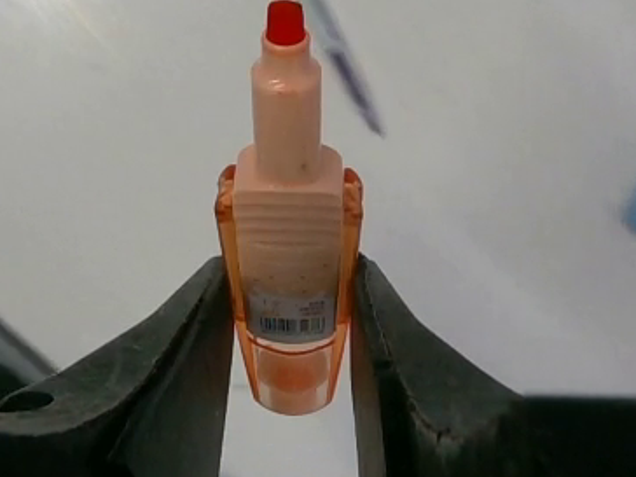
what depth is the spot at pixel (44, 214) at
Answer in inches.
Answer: Approximately 13.7 inches.
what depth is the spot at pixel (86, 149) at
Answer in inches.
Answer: Approximately 13.2 inches.
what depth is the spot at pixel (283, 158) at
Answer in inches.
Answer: Approximately 4.9 inches.
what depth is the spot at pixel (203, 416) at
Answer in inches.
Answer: Approximately 4.1 inches.
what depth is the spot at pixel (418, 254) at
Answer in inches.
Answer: Approximately 13.8 inches.
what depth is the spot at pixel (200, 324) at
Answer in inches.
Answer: Approximately 4.2 inches.
